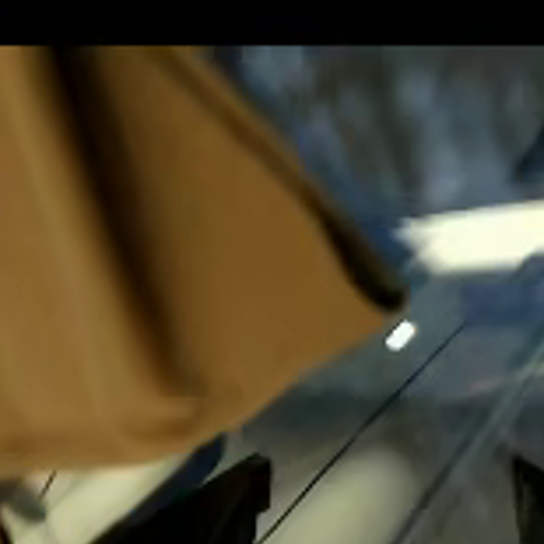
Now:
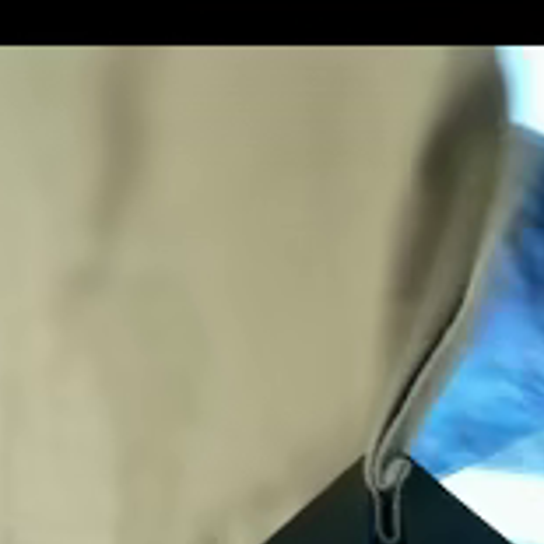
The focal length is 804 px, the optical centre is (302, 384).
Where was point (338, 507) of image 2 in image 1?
on the gripper
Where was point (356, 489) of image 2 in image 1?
on the gripper
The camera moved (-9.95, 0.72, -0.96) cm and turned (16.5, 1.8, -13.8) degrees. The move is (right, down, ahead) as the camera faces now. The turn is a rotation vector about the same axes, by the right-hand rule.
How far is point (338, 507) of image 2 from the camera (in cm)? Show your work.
In image 1: it moves with the camera, so can't triangulate
Depth ≈ 13.8 cm
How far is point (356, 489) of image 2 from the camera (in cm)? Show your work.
In image 1: it moves with the camera, so can't triangulate
Depth ≈ 14.6 cm
